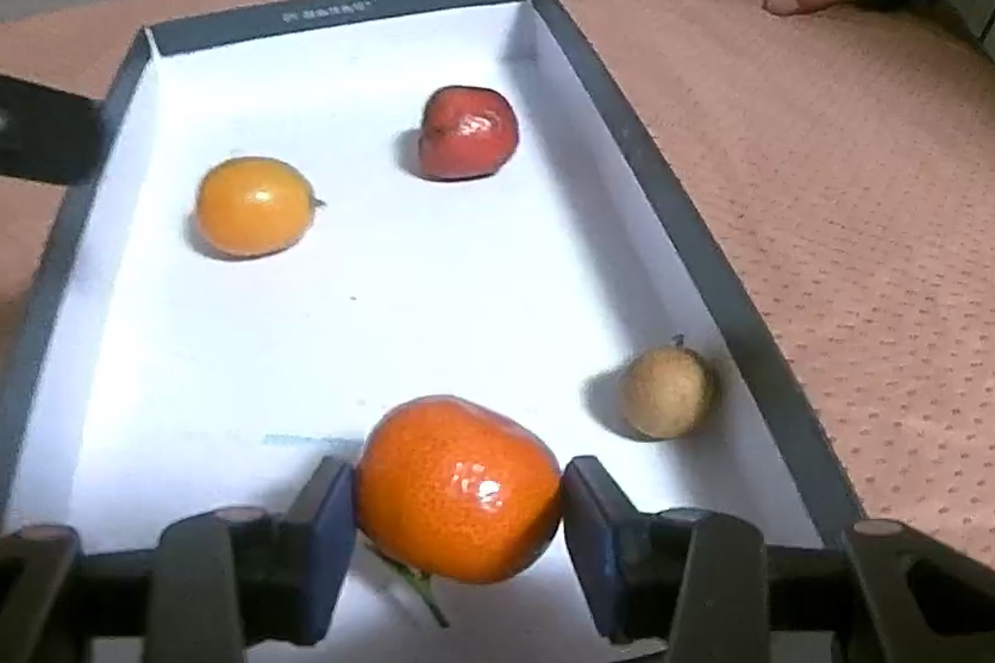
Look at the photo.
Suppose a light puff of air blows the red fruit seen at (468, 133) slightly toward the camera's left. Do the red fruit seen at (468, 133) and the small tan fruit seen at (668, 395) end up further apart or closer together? Further apart
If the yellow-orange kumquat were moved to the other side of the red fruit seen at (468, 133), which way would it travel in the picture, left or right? Right
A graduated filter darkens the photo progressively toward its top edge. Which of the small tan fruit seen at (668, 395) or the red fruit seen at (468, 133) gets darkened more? The red fruit
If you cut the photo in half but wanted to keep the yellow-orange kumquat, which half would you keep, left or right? Left
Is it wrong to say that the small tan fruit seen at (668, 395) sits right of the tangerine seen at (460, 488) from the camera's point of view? No
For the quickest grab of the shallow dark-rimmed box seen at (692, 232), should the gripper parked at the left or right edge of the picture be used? Right
